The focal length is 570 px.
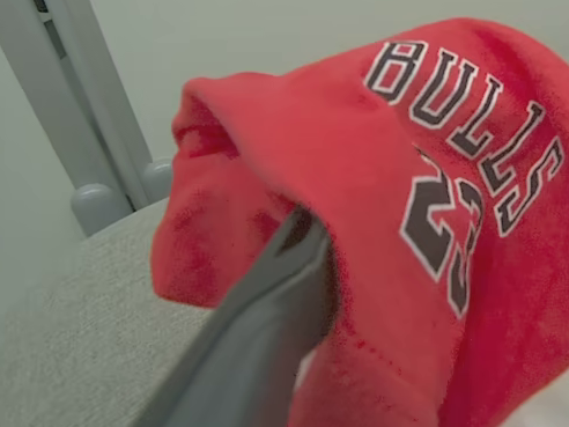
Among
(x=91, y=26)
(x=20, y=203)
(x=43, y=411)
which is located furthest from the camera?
(x=20, y=203)

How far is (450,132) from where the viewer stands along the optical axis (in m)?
0.12

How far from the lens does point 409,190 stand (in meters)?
0.11

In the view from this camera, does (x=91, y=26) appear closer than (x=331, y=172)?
No

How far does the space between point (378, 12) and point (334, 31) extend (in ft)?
0.18

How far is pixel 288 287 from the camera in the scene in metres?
0.09

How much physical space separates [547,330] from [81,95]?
546 mm

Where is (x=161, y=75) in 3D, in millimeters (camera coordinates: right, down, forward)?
(-115, -133, 582)

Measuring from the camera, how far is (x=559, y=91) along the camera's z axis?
115 mm

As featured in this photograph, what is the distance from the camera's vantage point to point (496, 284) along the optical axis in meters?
0.11

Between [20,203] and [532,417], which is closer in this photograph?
[532,417]

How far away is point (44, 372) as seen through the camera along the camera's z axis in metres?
0.28

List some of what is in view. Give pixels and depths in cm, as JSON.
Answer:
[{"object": "clothing", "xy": [541, 366], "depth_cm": 9.9}]

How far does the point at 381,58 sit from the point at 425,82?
12 mm

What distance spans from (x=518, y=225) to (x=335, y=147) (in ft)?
0.14

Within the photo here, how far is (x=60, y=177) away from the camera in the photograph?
2.006 ft

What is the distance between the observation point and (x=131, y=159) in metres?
0.62

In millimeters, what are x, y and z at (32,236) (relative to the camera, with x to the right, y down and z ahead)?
(-234, 18, 635)
